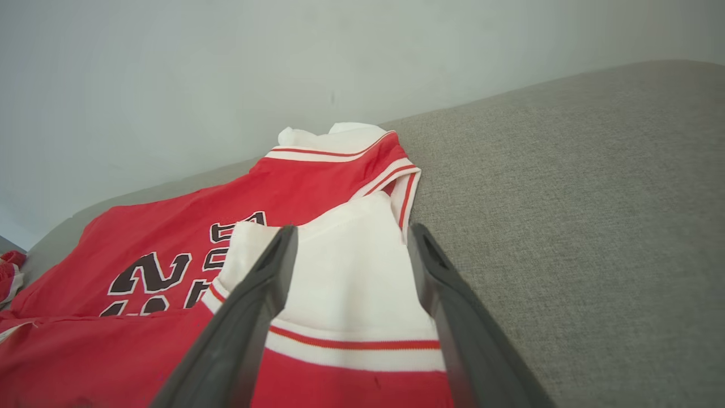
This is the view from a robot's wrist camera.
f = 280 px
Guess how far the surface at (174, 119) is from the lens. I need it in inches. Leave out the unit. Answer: 20.2
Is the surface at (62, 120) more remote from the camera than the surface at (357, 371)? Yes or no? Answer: Yes.
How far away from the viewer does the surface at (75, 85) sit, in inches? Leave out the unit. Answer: 18.8
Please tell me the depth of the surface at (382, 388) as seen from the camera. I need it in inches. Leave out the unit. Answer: 5.0
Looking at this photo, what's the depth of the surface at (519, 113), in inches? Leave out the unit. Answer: 9.9
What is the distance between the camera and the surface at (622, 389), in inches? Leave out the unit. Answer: 4.2
